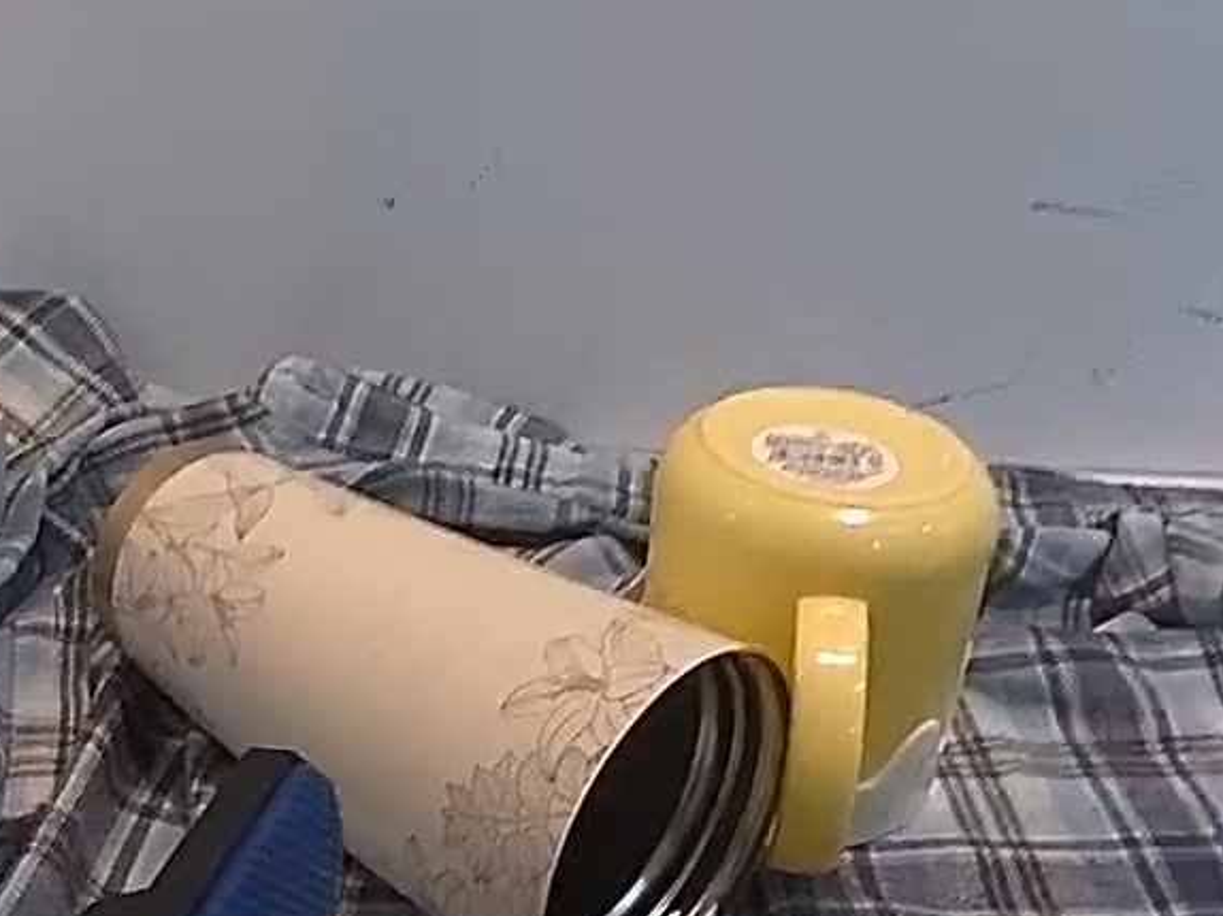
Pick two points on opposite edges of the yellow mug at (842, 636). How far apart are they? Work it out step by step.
Actual span ≈ 7.8 cm
Edge pixels: (644, 588), (963, 665)
Apparent span = √((963 - 644)² + (665 - 588)²) = 328 px
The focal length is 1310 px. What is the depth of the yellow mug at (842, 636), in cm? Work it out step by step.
Depth = focal length · actual span / apparent span = 1310 · 7.8 / 328 = 31.2 cm
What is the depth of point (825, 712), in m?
0.263
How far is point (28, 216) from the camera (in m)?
0.417
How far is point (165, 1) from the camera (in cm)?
40.1
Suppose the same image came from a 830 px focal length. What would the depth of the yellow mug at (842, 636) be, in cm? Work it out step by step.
Depth = focal length · actual span / apparent span = 830 · 7.8 / 328 = 19.7 cm
